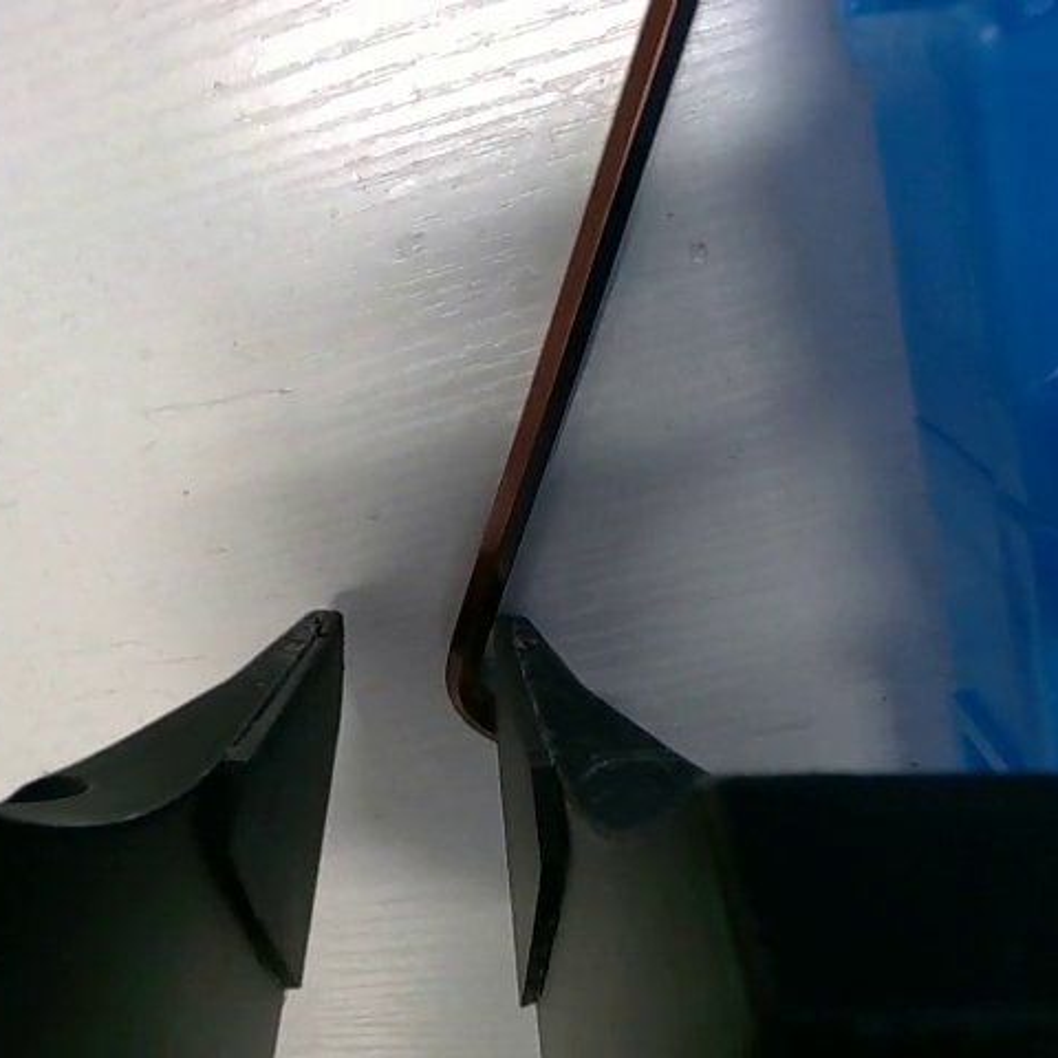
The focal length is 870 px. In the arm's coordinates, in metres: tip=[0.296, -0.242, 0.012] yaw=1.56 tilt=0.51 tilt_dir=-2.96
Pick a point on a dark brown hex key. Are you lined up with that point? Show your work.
Dark brown hex key: at (514, 512)
Where the gripper would land: (417, 628)
Offset right in the picture ≈ 0.017 m
Offset up in the picture ≈ 0.023 m
Picture right, in the arm's axes = (cos(yaw), sin(yaw)) = (cos(1.56), sin(1.56)) = (0.011, 1.000)
Picture up, in the arm's axes = (-sin(yaw), cos(yaw)) = (-1.000, 0.011)
Move = offset right · picture right + offset up · picture up = 0.017 · (0.011, 1.000) + 0.023 · (-1.000, 0.011) = (-0.023, 0.017) m
Goal = tip + move = (0.296, -0.242) + (-0.023, 0.017) = (0.273, -0.225) m
Distance to move = √((-0.023)² + 0.017²) = 0.029 m
Lined up (within 0.02 m)? 0.029 ≥ 0.02, so no
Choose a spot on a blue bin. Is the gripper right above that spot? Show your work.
Blue bin: at (1023, 131)
Where the gripper would land: (417, 628)
Offset right in the picture ≈ 0.056 m
Offset up in the picture ≈ 0.076 m
Picture right, in the arm's axes = (cos(yaw), sin(yaw)) = (cos(1.56), sin(1.56)) = (0.011, 1.000)
Picture up, in the arm's axes = (-sin(yaw), cos(yaw)) = (-1.000, 0.011)
Move = offset right · picture right + offset up · picture up = 0.056 · (0.011, 1.000) + 0.076 · (-1.000, 0.011) = (-0.075, 0.057) m
Goal = tip + move = (0.296, -0.242) + (-0.075, 0.057) = (0.221, -0.185) m
Distance to move = √((-0.075)² + 0.057²) = 0.094 m
Lined up (within 0.02 m)? 0.094 ≥ 0.02, so no
